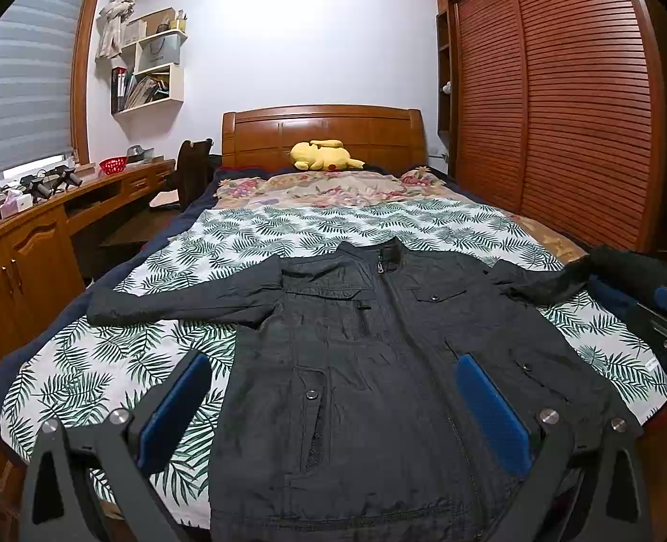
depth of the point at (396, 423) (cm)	27.8
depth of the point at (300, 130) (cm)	185.6
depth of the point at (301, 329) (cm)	45.5
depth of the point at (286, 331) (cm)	45.0
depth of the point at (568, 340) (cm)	38.5
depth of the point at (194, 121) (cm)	181.3
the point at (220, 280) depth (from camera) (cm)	58.4
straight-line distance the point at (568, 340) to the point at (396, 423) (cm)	37.0
